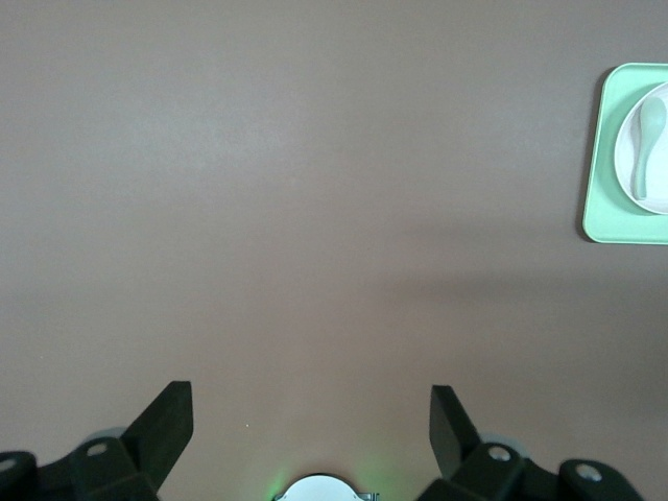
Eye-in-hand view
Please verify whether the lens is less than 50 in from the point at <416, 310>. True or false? true
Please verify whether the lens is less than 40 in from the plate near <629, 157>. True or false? true
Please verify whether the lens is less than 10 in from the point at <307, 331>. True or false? false
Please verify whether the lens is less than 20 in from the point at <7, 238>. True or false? false
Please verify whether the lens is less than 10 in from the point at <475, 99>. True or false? false
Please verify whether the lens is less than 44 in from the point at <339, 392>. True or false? true
